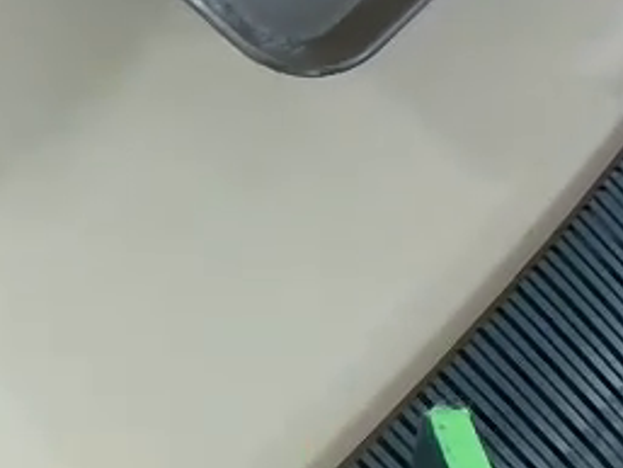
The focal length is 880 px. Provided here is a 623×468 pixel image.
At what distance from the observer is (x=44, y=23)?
47.7cm

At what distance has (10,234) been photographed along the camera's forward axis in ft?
1.505

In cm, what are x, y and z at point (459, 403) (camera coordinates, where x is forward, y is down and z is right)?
(46.2, 9.1, 8.1)

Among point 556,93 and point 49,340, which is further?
point 556,93

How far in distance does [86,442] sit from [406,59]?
284mm

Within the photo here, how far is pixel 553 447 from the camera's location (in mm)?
469

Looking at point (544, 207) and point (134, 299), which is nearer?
point (134, 299)

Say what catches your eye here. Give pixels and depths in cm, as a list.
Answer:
- black slotted rack (602,381): 47.6 cm

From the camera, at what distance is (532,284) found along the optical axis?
47.4 cm

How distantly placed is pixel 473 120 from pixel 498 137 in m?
0.018

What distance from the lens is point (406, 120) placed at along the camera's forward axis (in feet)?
1.635

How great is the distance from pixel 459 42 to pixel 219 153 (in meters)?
0.160

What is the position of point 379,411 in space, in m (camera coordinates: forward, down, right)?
(0.475, 0.098, 0.039)

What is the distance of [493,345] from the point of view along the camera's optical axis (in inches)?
18.45

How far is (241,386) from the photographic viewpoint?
0.466 metres

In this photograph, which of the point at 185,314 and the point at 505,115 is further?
the point at 505,115

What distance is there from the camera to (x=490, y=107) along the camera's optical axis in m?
0.507

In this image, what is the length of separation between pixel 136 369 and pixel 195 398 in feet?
0.116
